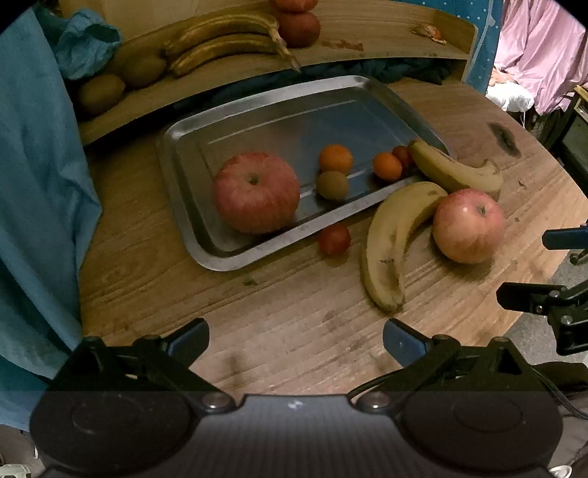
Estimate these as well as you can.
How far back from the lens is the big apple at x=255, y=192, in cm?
17.8 centimeters.
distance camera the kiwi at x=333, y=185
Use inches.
8.8 inches.
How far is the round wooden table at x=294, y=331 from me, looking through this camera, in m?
0.185 meters.
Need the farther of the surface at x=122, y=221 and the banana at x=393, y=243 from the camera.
The surface at x=122, y=221.
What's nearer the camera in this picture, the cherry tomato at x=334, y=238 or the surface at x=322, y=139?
The cherry tomato at x=334, y=238.
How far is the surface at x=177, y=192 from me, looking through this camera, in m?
0.223 meters.
